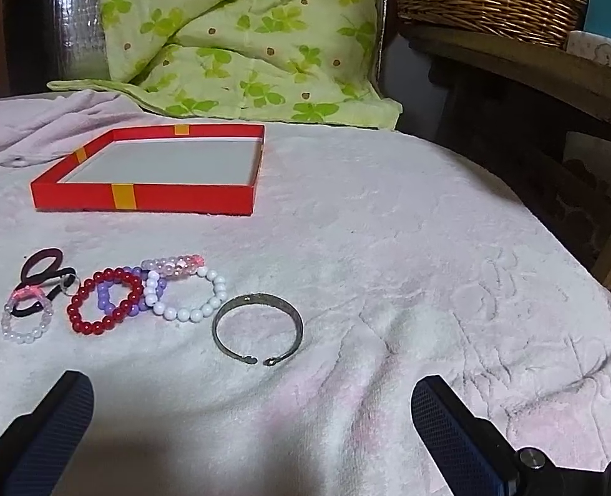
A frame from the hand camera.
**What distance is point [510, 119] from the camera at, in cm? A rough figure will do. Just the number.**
94

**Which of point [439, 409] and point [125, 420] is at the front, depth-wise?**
point [439, 409]

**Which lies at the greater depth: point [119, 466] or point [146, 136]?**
point [146, 136]

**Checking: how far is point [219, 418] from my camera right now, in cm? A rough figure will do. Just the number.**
21

